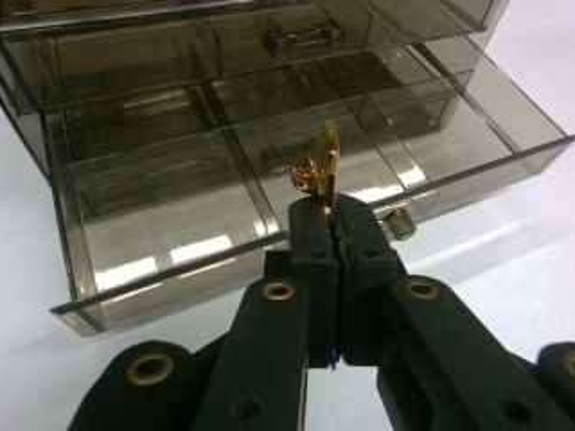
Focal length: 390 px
Let me know the depth of the handle at (300, 38). 16.3 cm
I'm wondering how far pixel (426, 225) is from pixel (299, 146). 8.5 cm
